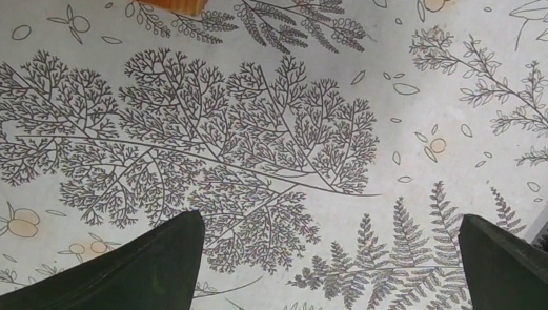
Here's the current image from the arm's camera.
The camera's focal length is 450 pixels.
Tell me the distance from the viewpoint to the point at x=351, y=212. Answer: 8.2 inches, roughly.
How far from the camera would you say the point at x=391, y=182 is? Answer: It's 7.9 inches away.
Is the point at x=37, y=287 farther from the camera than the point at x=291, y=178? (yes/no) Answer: No
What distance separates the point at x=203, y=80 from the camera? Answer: 7.0 inches or so.
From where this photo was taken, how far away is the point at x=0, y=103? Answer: Somewhere near 7.1 inches.
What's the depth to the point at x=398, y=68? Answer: Maybe 7.0 inches.
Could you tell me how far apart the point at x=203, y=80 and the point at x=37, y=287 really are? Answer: About 4.1 inches.
